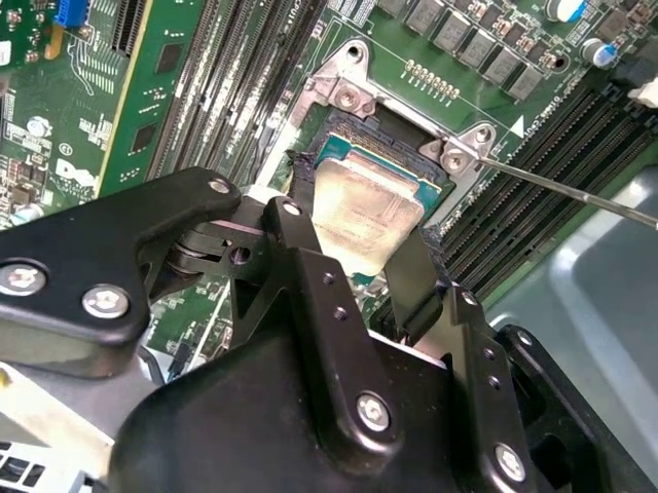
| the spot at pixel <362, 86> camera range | 0.14 m |
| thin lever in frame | true |
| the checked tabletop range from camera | not in view |
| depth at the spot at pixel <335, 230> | 0.15 m |
